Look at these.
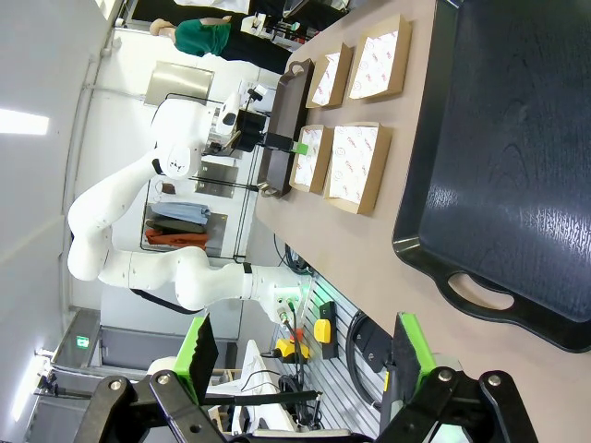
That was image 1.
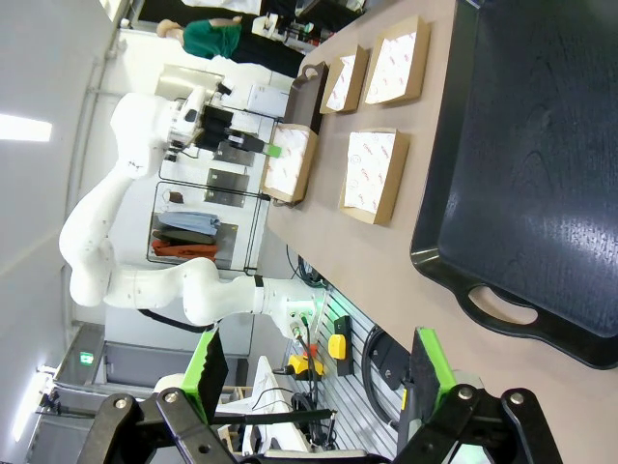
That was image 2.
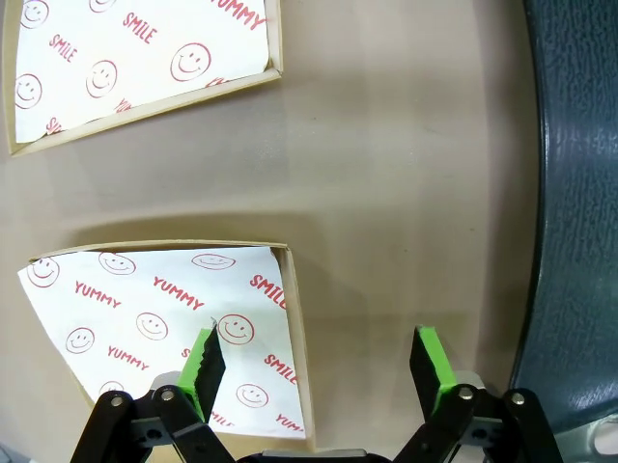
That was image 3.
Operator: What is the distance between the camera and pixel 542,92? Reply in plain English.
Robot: Looks like 4.3 inches.
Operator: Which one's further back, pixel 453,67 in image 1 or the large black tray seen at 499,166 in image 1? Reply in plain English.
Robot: The farther one is pixel 453,67 in image 1.
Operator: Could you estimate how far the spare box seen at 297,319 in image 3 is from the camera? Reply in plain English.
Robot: Roughly 5.9 inches from the viewpoint.
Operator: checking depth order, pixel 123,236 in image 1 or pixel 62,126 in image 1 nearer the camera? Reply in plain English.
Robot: Pixel 62,126 in image 1, I think.
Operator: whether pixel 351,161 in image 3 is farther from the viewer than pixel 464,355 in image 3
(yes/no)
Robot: No
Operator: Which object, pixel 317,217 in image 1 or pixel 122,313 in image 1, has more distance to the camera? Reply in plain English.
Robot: Pixel 122,313 in image 1 is farther.
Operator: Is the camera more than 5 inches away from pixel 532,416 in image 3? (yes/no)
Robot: No
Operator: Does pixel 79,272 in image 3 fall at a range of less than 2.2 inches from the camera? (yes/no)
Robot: No
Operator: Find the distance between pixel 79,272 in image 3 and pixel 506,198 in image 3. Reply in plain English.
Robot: Roughly 7.5 inches in a straight line.
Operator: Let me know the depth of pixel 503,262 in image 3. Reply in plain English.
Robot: 5.4 inches from the camera.
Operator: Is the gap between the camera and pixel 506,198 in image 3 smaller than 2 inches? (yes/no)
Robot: No
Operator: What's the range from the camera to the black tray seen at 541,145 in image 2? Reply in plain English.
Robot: Close to 10.8 inches.
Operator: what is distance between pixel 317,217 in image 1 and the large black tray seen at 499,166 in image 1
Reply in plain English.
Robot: Around 16.9 inches, point to point.
